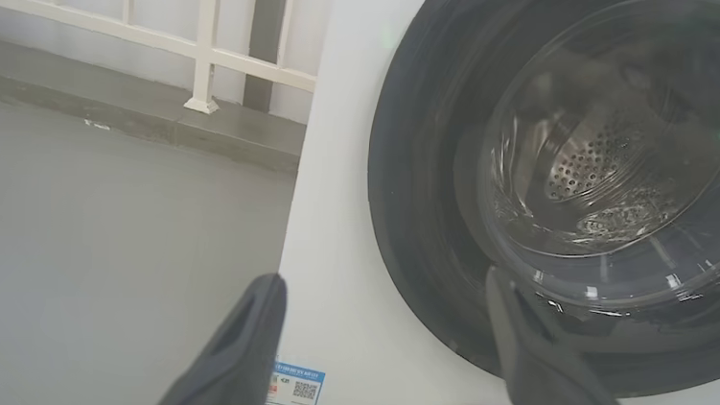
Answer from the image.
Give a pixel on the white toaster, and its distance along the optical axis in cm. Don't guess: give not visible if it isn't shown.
not visible
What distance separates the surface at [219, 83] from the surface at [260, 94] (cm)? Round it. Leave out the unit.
12
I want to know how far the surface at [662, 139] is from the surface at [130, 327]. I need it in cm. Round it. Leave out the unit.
75
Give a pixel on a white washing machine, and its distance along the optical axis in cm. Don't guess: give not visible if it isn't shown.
[353, 200], 45 cm
